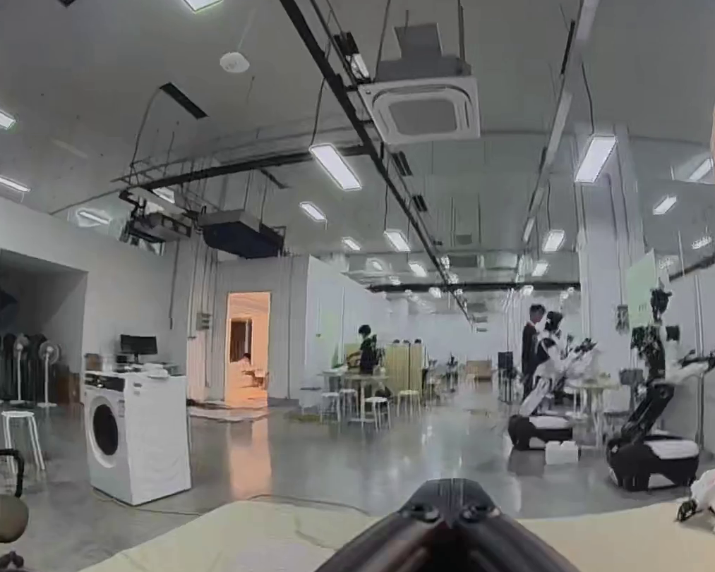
[request] Which of these is closer to the viewer: pixel <420, 174> or pixel <282, 137>?
[reply] Pixel <282, 137>
[request] Need to know the nearer one: pixel <609, 144> or pixel <672, 425>.
[reply] Pixel <672, 425>
[request] Compared to pixel <163, 496>, how much farther from the lens is pixel <303, 407>?
[reply] 15.8 ft
[request] Checking: how far is pixel <263, 556> from my camera right now?
[reply] 2.8 ft
[request] Judging from the image, how far is pixel <303, 407> from pixel <282, 137>?
[reply] 16.4 ft
[request] Let me check the distance from pixel <263, 556> to pixel <163, 496>.
[reply] 6.8 ft
